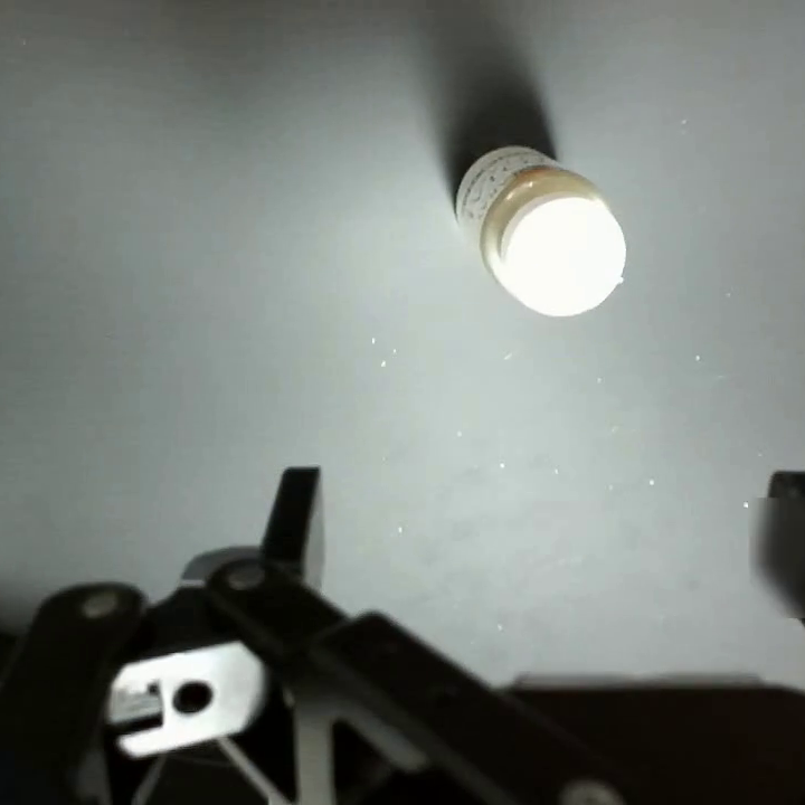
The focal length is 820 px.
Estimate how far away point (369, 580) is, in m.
0.46
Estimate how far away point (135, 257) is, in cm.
38.1
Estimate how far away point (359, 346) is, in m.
0.41
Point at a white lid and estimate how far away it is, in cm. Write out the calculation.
Location: (556, 266)
Endpoints: (517, 299), (608, 209)
Apparent size = √((608 - 517)² + (299 - 209)²) = 128 px
True size ≈ 4.2 cm
Distance = focal length × true size / apparent size = 820 × 4.2 / 128 = 26.9 cm
